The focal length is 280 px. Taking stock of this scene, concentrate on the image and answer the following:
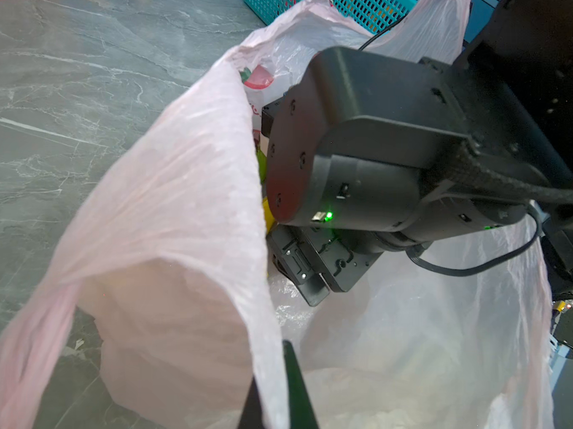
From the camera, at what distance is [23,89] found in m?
0.34

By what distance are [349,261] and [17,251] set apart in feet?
1.01

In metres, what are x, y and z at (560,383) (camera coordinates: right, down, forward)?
(0.322, 0.183, 0.357)

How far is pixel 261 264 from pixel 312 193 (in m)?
0.04

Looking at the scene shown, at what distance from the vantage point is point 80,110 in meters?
0.35

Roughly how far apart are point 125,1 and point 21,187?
375 millimetres

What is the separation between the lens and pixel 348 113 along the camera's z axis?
84 millimetres

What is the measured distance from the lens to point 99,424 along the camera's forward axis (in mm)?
230

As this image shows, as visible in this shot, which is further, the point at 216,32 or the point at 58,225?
the point at 216,32

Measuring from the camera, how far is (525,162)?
3.91 inches

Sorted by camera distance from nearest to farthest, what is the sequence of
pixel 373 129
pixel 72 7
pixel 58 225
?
pixel 373 129, pixel 58 225, pixel 72 7

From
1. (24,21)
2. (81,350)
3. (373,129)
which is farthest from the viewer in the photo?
(24,21)

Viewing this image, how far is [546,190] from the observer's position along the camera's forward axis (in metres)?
0.09

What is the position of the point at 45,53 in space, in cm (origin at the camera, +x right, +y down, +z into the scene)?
(-34.0, -21.4, 37.6)

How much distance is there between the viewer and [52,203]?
29.2cm

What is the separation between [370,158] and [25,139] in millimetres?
400

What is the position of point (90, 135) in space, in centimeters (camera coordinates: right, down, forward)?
(-24.3, -9.3, 33.9)

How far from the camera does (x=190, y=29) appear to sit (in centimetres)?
48.4

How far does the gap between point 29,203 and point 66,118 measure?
0.12m

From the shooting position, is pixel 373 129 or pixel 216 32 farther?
pixel 216 32

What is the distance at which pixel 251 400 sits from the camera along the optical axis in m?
0.07

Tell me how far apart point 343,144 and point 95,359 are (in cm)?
27.5

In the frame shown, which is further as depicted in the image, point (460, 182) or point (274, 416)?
point (460, 182)
